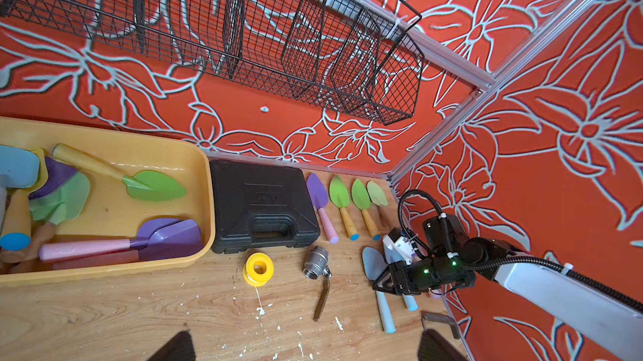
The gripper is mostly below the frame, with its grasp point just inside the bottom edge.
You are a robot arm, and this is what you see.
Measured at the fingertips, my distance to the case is 16.7 inches.
